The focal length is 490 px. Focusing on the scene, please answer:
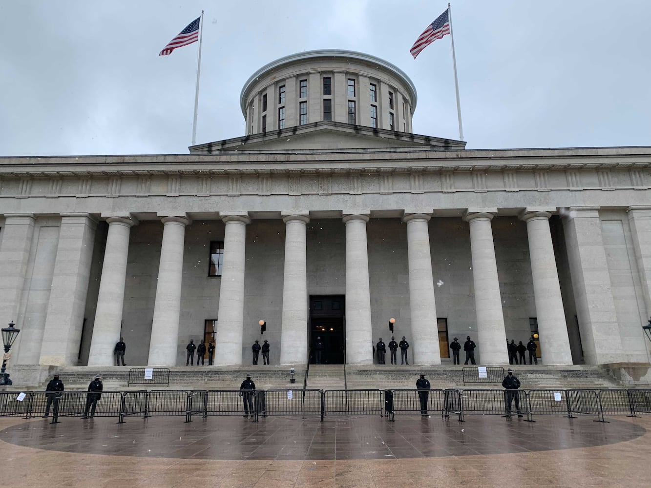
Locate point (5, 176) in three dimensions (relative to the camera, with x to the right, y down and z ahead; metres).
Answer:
(-20.25, -4.28, 30.78)

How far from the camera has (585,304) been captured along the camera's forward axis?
28125 millimetres

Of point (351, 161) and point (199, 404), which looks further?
point (351, 161)

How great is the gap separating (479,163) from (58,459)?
27.0 metres

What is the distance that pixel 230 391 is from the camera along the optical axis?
17141 millimetres

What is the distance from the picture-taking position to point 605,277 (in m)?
28.4

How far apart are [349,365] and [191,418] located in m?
12.2

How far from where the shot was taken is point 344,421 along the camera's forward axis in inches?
618

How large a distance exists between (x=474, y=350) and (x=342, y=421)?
20.0 meters

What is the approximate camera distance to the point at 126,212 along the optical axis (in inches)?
1196

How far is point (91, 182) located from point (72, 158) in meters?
2.19

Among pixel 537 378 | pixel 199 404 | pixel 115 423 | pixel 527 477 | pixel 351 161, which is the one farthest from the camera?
pixel 351 161

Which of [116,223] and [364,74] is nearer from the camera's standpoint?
[116,223]

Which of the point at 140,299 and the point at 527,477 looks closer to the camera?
the point at 527,477

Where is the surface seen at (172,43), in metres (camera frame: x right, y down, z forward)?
(-11.65, -15.32, 37.12)

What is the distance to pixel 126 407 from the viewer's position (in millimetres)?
19375

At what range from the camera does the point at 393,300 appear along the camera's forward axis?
3394 cm

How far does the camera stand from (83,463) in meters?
9.00

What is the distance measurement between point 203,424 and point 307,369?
11727 millimetres

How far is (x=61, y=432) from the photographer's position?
13.9 metres

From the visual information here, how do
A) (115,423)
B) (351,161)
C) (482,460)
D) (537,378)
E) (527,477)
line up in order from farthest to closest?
(351,161)
(537,378)
(115,423)
(482,460)
(527,477)

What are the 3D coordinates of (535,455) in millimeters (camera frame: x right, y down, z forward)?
(4130, 4164, 9578)

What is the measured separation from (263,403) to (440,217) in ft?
71.7
